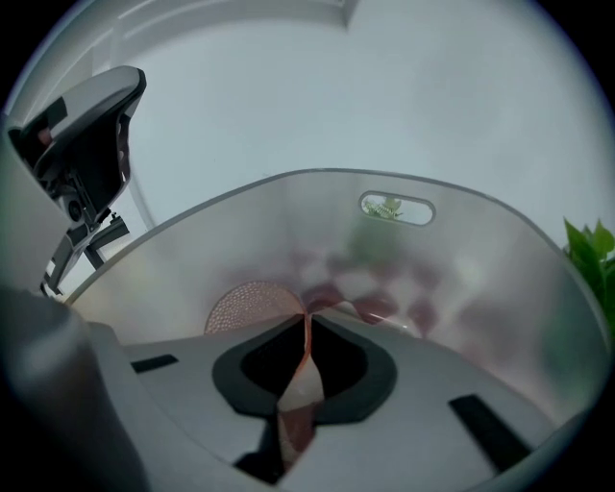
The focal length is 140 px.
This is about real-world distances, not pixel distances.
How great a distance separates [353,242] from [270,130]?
0.517 m

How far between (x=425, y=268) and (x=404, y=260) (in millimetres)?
31

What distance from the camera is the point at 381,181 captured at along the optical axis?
138 millimetres

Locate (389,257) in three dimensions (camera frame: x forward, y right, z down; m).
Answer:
(0.179, 0.109, 0.022)

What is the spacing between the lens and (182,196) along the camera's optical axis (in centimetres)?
46.5

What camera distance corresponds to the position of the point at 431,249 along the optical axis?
143 mm

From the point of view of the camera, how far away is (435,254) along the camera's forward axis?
0.142 metres

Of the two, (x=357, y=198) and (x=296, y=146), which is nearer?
(x=357, y=198)

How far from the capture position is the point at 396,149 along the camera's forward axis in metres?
0.361

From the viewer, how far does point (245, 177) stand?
51.0cm

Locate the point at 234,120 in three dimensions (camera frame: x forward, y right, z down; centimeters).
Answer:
(38.8, -25.9, -42.3)

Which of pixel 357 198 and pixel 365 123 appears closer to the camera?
pixel 357 198

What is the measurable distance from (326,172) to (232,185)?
493 mm

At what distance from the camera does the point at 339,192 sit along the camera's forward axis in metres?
0.168

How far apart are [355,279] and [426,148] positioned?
0.379m

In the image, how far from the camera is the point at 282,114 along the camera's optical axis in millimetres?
424
